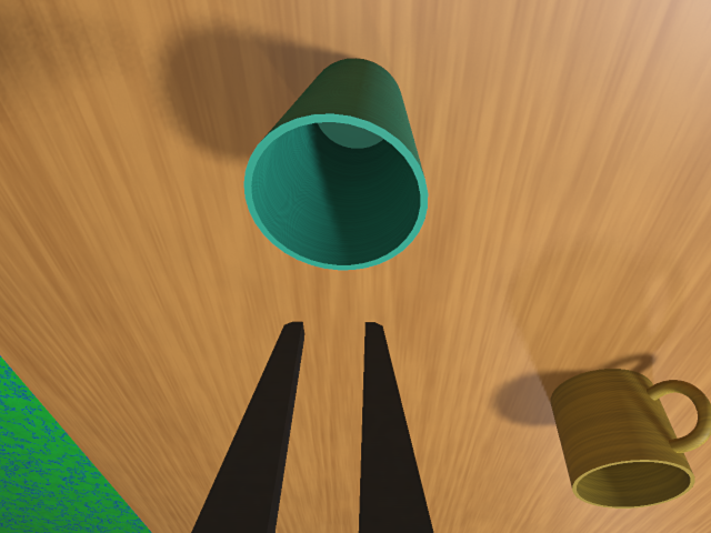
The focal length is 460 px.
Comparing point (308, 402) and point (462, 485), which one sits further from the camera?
point (462, 485)

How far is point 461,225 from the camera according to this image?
303 millimetres

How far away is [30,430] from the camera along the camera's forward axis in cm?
202.9

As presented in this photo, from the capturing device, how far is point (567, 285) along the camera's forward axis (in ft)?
1.079

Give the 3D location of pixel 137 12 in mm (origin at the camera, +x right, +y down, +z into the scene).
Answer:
(-109, -127, 234)

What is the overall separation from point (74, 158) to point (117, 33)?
0.091 m

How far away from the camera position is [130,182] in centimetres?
30.4

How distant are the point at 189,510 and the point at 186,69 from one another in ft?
2.149

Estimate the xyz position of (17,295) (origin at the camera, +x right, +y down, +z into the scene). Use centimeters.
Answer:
(-28.1, 2.4, 39.1)

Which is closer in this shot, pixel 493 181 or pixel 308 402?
pixel 493 181

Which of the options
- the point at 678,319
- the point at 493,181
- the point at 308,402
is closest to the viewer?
the point at 493,181

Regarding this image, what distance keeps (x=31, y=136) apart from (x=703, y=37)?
0.370 m

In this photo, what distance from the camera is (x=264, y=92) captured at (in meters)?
0.255

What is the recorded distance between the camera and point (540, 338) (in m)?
0.368

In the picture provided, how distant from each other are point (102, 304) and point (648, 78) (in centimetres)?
41.0

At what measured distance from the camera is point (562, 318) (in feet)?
1.152

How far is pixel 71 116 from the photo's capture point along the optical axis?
27.6cm

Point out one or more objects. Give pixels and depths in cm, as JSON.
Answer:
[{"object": "cup", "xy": [340, 172], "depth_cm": 25.2}, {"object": "mug", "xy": [626, 432], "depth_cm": 34.5}]
